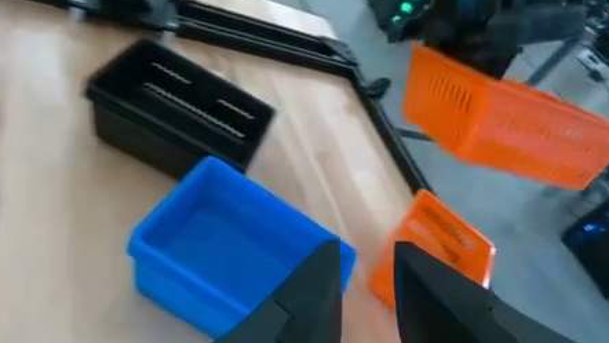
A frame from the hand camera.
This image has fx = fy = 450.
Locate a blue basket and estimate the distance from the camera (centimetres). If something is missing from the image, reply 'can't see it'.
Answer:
(228, 258), 39cm
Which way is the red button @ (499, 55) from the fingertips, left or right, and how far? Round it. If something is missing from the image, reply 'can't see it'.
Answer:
can't see it
